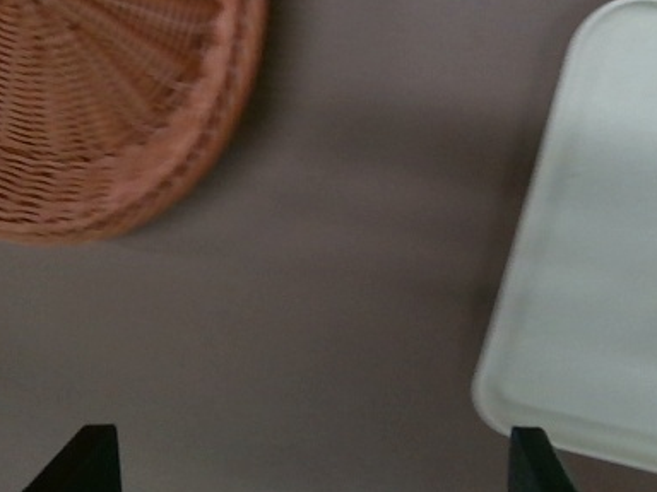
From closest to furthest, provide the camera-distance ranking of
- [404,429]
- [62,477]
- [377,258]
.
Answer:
[62,477], [377,258], [404,429]

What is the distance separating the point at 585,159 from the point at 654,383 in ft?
0.48

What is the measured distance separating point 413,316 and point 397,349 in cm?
2.6

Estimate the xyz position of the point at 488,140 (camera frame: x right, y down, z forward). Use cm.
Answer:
(8.8, -5.8, 35.9)

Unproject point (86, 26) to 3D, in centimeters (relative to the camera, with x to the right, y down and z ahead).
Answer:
(-13.5, -12.3, 37.5)

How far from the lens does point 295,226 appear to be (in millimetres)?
403

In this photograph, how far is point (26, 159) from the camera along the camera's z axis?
1.336ft

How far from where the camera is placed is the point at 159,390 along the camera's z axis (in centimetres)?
47.2

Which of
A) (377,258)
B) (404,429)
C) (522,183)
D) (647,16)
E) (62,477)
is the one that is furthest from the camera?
(404,429)

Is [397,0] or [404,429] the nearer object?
[397,0]

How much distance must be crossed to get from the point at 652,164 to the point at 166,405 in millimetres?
351

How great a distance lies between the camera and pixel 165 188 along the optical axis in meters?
0.35

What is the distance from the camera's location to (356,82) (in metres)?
0.36

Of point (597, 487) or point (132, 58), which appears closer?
point (132, 58)

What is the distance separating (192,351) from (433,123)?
8.76 inches

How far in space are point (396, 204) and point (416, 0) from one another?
0.371ft

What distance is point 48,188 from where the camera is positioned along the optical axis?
39.7 cm

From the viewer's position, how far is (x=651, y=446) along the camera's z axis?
0.40 meters

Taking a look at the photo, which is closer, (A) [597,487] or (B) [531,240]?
(B) [531,240]

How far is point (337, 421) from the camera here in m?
0.45

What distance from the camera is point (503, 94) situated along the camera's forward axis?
1.144 feet

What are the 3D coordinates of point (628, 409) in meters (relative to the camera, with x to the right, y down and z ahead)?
(0.184, 0.100, 0.397)

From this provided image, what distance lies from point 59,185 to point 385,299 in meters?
0.20
